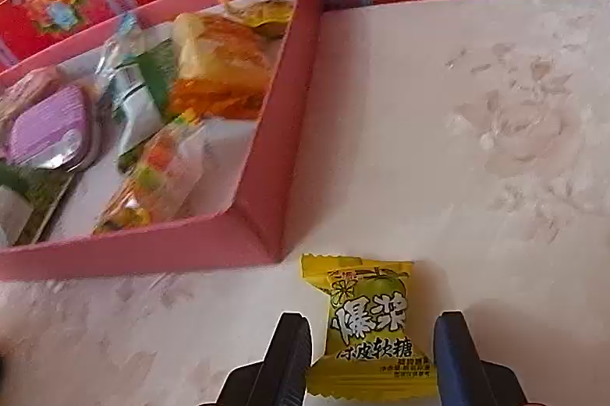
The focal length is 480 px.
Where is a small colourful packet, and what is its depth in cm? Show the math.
Position in the image: (371, 360)
Endpoints: (366, 259), (372, 400)
Size in pixels = √((372 - 366)² + (400 - 259)²) = 141 px
Physical size ≈ 3.9 cm
Distance from the camera = focal length × physical size / size in pixels = 480 × 3.9 / 141 = 13.3 cm
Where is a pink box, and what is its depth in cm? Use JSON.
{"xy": [241, 233], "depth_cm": 13.8}
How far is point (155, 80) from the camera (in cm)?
19.2
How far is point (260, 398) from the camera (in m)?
0.084
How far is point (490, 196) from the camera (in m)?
0.153
